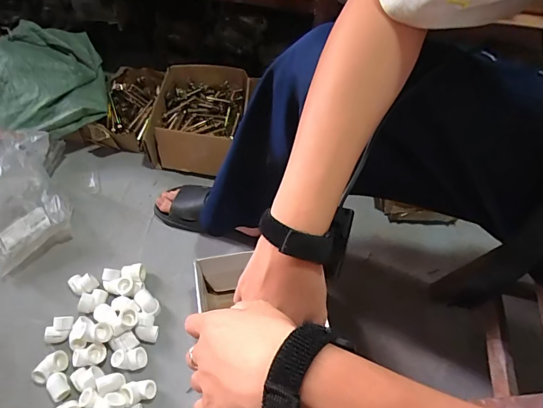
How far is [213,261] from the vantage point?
0.67 meters

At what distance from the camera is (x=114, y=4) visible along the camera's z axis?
0.83m

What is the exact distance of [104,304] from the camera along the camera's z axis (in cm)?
68.9

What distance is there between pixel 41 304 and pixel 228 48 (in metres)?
0.76

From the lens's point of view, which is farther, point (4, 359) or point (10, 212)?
point (10, 212)

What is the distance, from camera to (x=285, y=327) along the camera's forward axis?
0.788ft

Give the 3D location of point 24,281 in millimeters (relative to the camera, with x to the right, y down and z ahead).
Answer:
(-483, 152, 704)

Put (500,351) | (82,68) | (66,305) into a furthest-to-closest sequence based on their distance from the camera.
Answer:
(82,68) > (66,305) > (500,351)

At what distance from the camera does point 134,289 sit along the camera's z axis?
70.6cm

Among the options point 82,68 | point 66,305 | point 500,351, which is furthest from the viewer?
point 82,68

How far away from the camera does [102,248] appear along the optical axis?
2.579 ft

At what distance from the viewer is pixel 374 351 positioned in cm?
72.7

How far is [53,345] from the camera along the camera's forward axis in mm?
654

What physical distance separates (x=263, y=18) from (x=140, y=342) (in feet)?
2.51

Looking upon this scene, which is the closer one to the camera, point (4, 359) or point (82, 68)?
point (4, 359)

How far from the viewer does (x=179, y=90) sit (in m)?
0.93

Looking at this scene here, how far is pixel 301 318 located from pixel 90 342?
1.550 feet

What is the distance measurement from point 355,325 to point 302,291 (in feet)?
1.50

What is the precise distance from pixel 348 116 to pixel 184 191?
1.913 ft

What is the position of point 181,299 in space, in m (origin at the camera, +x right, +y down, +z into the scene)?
(-0.177, 0.187, 0.738)

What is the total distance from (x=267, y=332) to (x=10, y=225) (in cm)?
69.1

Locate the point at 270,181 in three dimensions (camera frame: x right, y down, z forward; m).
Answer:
(-0.003, -0.037, 0.626)

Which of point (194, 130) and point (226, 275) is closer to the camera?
point (226, 275)
